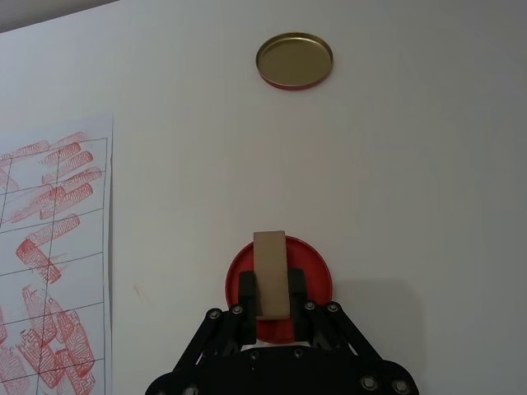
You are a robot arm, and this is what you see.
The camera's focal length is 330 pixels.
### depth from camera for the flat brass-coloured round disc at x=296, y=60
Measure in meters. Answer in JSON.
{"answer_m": 0.282}

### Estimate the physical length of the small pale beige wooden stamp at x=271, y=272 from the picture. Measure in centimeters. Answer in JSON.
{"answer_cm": 4.3}

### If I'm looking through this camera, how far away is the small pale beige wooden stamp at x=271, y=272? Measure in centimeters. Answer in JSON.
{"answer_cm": 15.9}

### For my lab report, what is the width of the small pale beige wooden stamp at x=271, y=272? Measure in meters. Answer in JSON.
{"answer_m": 0.015}

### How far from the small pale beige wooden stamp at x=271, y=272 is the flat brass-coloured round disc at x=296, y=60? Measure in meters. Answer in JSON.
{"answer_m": 0.200}

